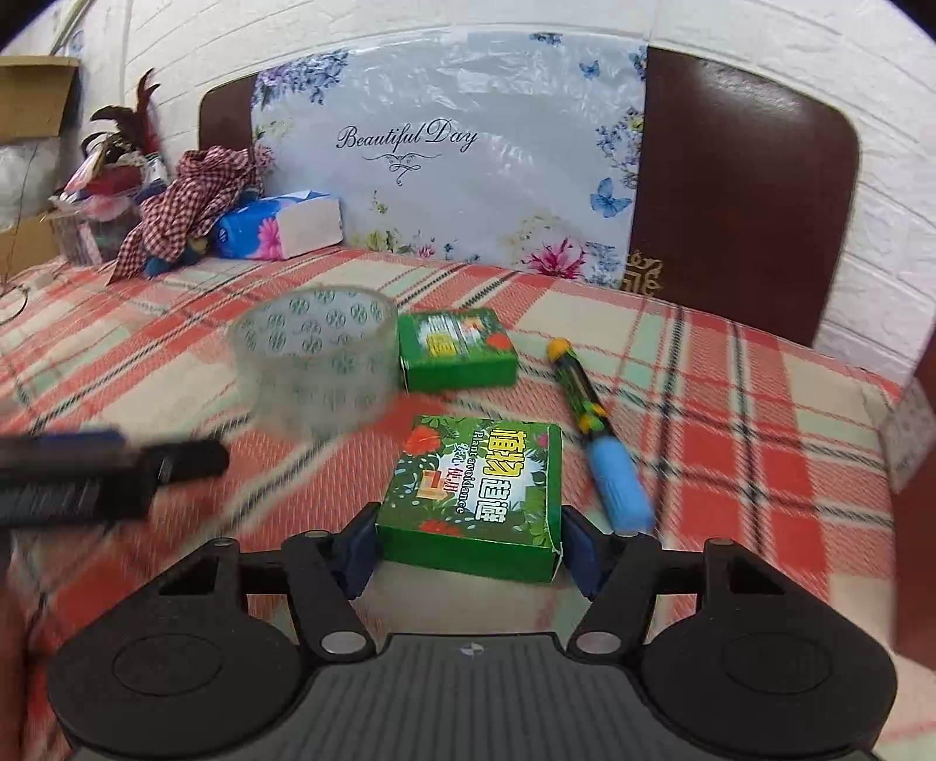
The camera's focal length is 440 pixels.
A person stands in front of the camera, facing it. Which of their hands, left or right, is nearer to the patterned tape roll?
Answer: right
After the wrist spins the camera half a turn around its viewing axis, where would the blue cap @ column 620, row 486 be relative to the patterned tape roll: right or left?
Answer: left
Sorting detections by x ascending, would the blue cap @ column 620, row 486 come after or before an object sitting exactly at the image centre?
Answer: after
